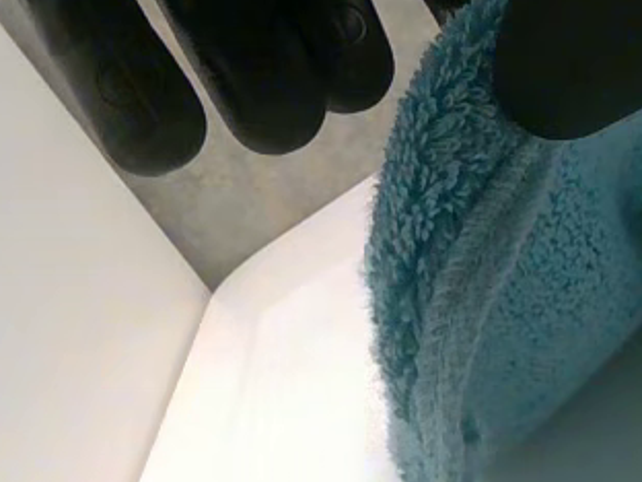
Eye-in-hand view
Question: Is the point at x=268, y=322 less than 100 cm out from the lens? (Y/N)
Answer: Y

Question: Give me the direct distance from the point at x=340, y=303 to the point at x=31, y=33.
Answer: ~35.7 cm

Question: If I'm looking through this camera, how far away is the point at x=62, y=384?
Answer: ~45.0 cm

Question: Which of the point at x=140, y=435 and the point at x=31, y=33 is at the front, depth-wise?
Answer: the point at x=140, y=435

